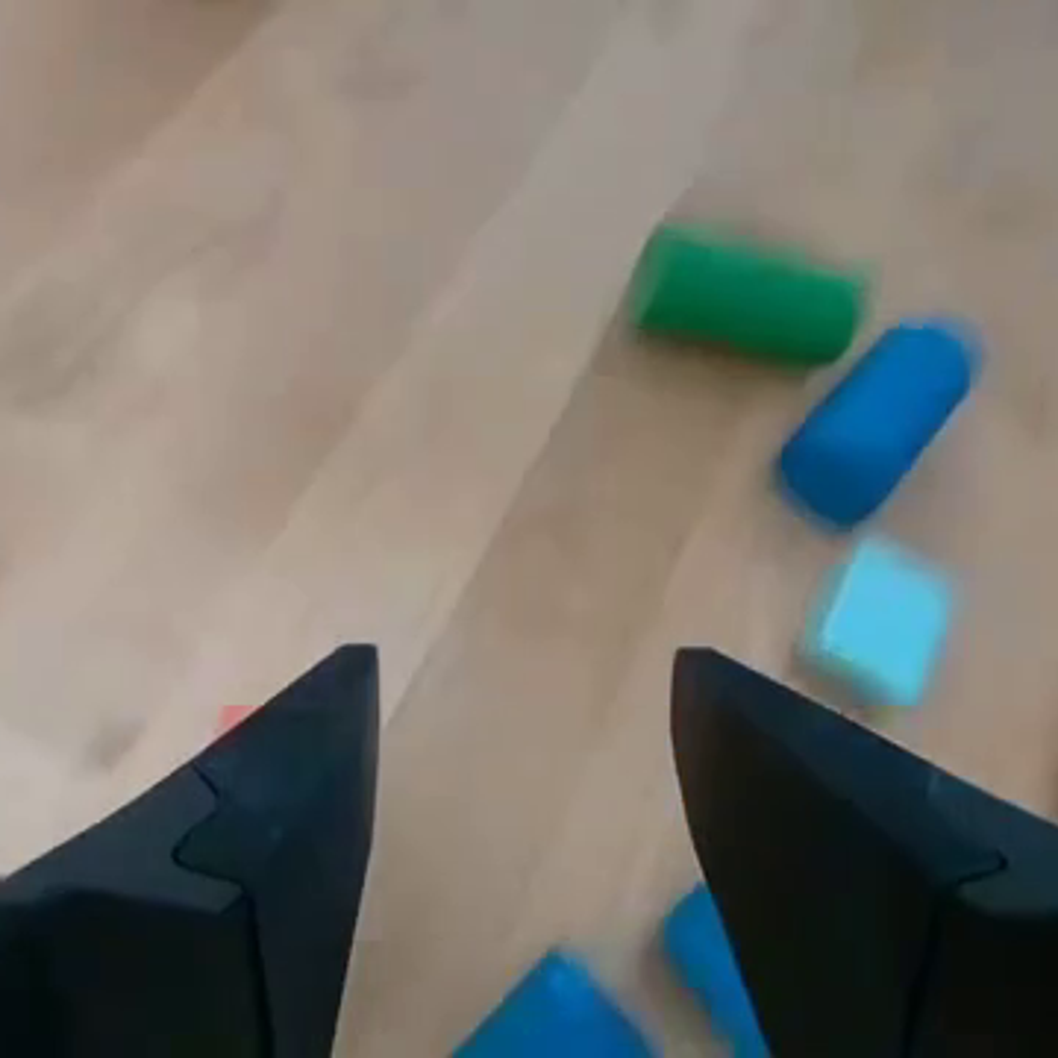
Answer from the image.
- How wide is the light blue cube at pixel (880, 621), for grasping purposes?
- 3.4 cm
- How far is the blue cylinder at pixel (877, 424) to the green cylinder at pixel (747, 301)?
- 4.9 cm
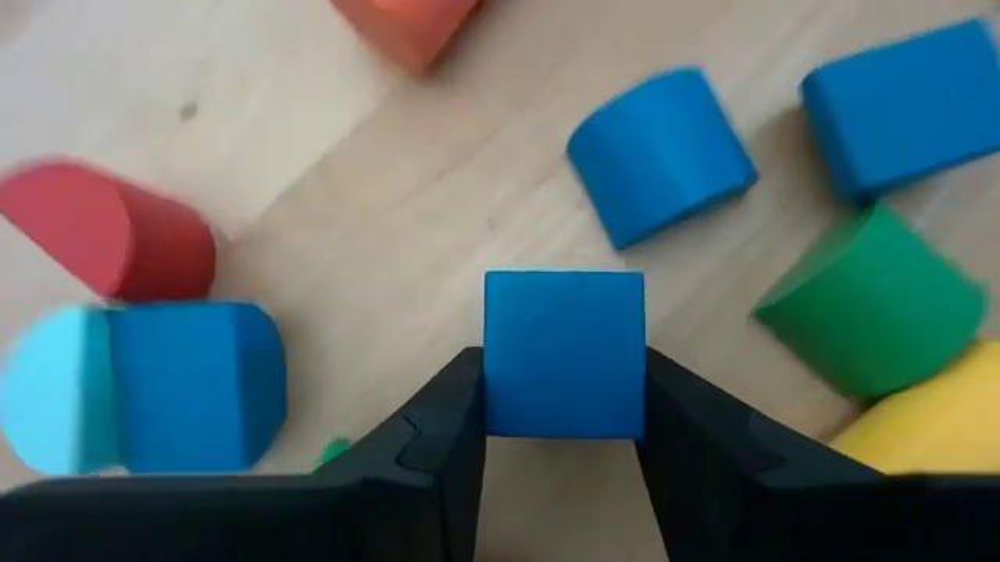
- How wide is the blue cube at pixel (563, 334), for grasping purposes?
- 2.9 cm
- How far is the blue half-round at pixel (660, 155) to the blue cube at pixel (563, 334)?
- 4.9 cm
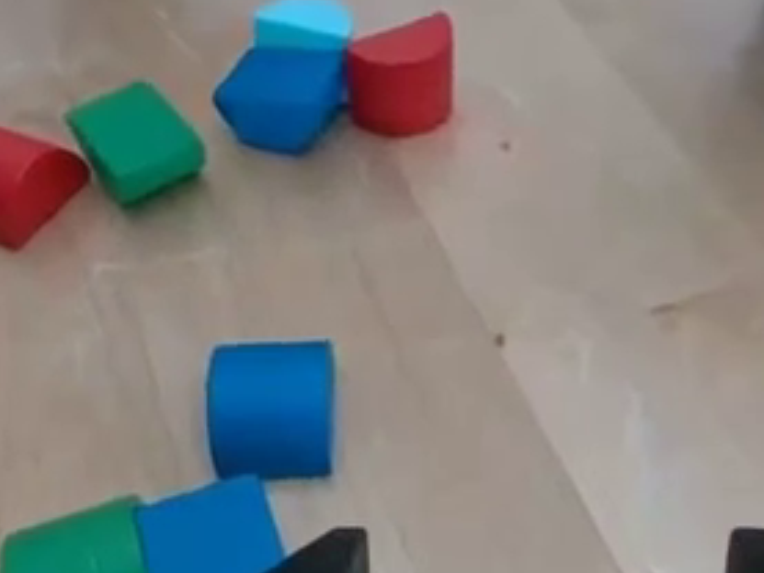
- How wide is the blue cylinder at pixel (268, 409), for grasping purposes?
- 3.2 cm
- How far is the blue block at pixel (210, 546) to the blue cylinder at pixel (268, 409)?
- 4.0 cm
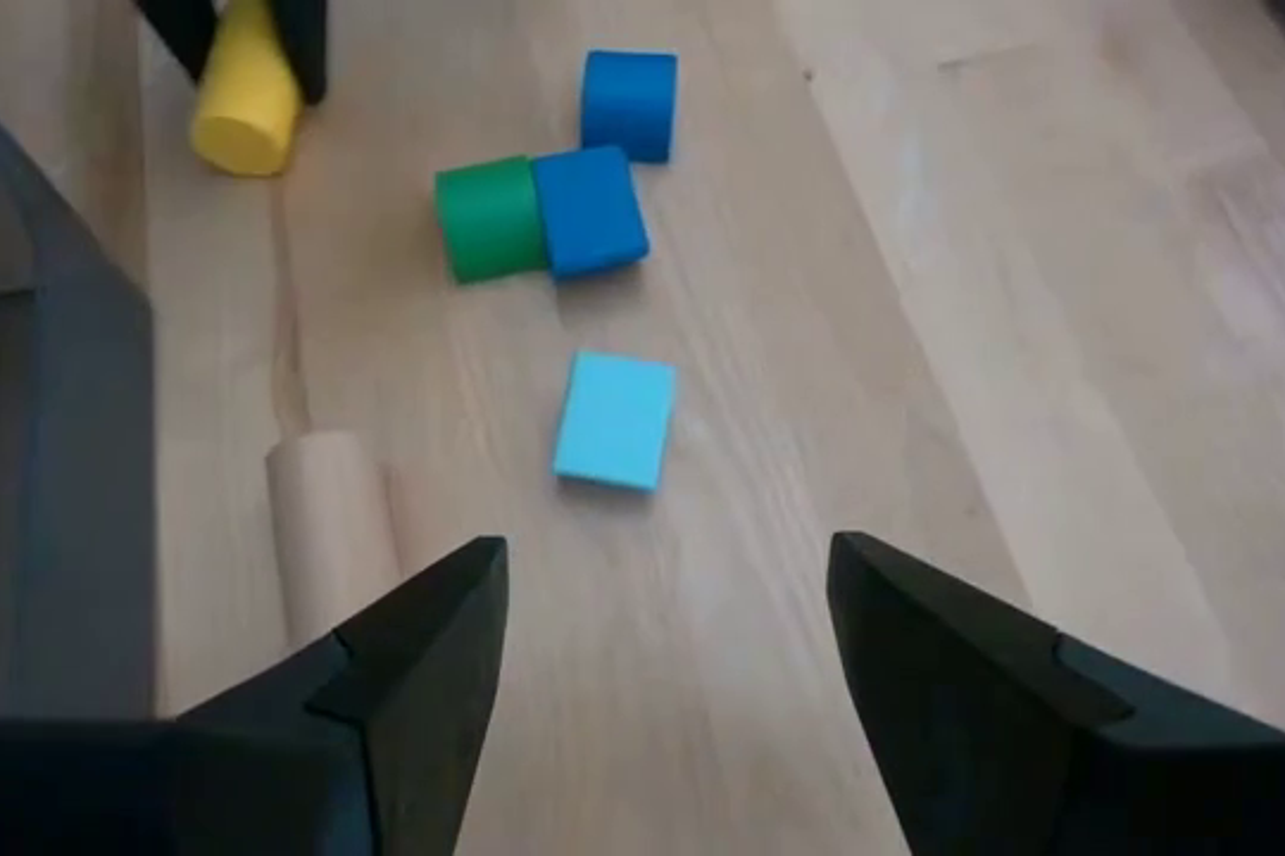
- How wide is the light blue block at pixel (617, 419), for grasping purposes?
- 2.9 cm
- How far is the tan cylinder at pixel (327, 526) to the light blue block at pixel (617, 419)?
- 8.1 cm
